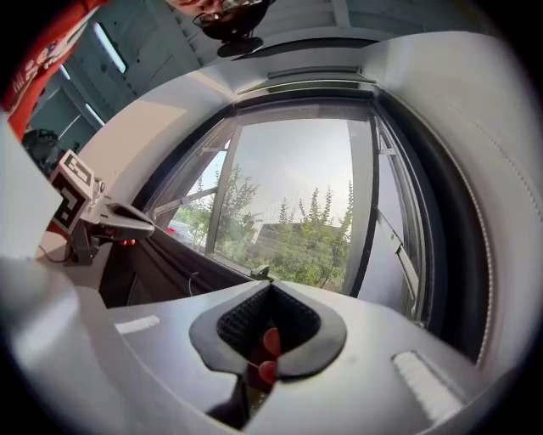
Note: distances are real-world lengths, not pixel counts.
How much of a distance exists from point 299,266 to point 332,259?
13.0 cm

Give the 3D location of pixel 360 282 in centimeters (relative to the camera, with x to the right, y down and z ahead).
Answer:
(28.7, 20.9, 34.0)

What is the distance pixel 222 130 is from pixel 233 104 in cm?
20.5

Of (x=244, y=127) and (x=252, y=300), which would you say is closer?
(x=252, y=300)

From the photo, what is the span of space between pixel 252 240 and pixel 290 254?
0.178 m

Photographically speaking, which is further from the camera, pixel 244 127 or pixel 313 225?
pixel 244 127

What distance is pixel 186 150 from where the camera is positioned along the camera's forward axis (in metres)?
0.410

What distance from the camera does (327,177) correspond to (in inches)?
18.37

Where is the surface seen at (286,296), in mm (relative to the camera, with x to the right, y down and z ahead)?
(11, 58, 85)

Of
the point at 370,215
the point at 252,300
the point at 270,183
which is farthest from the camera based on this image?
the point at 270,183

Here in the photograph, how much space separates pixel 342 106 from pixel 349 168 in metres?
0.276

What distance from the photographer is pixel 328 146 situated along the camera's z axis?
0.469 m

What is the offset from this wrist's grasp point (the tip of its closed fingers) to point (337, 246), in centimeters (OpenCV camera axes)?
(25.0, 5.4, 33.0)

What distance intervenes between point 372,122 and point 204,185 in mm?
767

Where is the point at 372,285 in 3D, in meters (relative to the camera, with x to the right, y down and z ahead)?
(0.320, 0.213, 0.318)

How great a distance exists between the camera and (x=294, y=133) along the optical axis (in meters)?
0.525

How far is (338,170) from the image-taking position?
1.481 ft

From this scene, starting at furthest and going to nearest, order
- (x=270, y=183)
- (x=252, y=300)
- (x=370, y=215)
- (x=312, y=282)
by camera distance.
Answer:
(x=270, y=183), (x=312, y=282), (x=370, y=215), (x=252, y=300)

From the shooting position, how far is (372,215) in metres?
0.350

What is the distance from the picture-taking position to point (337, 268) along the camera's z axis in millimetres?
428

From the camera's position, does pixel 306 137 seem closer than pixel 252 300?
No

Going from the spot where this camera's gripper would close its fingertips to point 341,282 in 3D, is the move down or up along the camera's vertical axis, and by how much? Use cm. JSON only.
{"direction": "down", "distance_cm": 18.9}

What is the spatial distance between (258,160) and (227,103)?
0.394 metres

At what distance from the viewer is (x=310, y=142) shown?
49.8cm

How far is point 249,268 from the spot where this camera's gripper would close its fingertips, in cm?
48.8

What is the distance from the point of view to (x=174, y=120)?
0.347m

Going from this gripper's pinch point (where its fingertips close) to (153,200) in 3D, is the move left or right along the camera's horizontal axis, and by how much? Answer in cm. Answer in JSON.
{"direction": "left", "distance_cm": 38.1}
